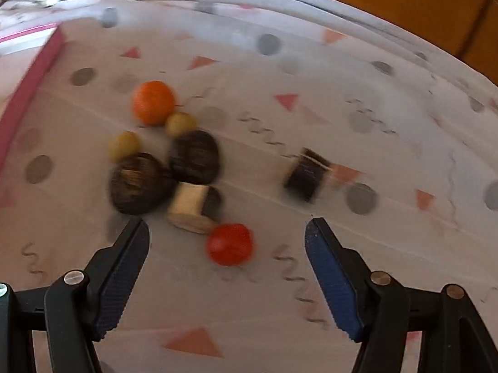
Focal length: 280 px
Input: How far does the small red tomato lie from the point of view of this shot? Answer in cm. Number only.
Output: 16.8
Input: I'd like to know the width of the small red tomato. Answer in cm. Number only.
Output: 3.0
